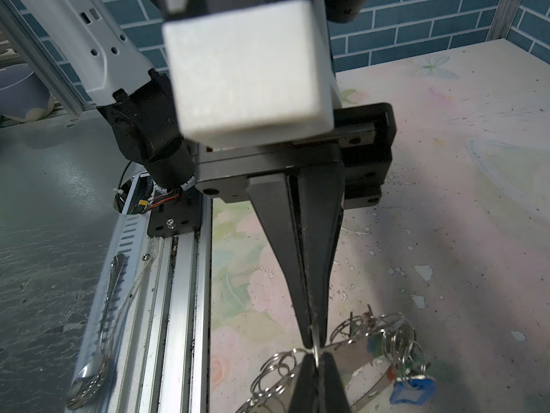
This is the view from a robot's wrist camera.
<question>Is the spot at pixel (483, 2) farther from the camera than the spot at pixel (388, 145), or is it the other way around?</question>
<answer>The spot at pixel (483, 2).</answer>
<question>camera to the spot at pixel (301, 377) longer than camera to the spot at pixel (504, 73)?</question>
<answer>No.</answer>
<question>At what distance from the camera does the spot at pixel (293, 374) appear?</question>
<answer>24.2 centimetres.</answer>
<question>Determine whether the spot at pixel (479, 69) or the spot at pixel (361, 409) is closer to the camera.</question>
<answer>The spot at pixel (361, 409).</answer>
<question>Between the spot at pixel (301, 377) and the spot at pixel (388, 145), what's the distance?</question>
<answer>9.3 centimetres.</answer>
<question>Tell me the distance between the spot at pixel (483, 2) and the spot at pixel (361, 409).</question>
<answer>83.5 centimetres.</answer>
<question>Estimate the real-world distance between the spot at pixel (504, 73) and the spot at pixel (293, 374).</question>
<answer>66.0 centimetres.</answer>
